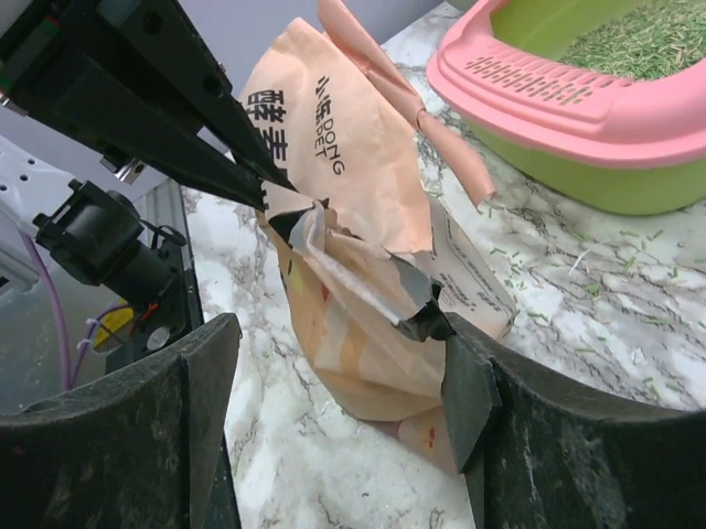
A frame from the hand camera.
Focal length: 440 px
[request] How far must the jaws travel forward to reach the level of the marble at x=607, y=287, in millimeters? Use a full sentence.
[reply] Along the gripper's pointing direction, the marble at x=607, y=287 lies ahead of the fingertips by 88 millimeters.
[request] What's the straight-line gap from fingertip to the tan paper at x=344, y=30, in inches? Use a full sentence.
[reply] The tan paper at x=344, y=30 sits 6.8 inches from the gripper's fingertips.
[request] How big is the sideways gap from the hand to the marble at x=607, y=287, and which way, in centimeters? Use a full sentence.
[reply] The sideways correction needed to align the end effector with the marble at x=607, y=287 is 17.6 centimeters to the right.
